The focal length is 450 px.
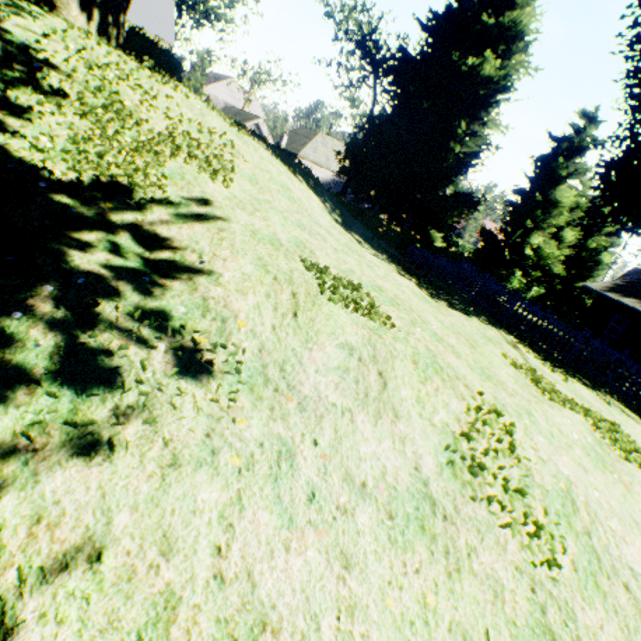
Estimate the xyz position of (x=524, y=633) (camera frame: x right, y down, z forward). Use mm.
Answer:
(1756, 2683, 4093)

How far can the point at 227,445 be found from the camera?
143 inches

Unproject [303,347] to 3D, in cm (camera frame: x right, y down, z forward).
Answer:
(-20, 29, 504)

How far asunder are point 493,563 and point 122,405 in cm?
357

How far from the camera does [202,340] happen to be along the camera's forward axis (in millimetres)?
4259

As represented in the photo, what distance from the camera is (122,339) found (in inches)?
155

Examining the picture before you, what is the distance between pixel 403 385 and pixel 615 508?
10.3ft

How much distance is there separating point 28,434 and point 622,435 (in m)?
9.06

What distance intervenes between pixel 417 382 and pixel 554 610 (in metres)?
2.41

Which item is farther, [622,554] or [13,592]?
[622,554]

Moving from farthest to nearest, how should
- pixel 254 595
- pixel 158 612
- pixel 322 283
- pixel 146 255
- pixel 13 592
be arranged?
pixel 322 283
pixel 146 255
pixel 254 595
pixel 158 612
pixel 13 592

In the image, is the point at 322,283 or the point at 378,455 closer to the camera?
the point at 378,455

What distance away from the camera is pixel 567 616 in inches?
171

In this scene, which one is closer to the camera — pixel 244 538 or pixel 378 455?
pixel 244 538

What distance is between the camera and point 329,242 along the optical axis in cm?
863

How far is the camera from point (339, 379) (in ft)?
15.6

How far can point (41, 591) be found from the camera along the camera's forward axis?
2.63 meters

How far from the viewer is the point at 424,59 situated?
115 feet

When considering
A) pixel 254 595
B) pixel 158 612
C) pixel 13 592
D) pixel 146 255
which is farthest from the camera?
pixel 146 255

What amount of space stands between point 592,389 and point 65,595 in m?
12.7

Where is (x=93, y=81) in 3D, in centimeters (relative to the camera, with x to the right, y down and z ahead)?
(-395, -415, 744)

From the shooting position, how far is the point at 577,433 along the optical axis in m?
6.97

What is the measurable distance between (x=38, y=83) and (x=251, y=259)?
4.56 metres
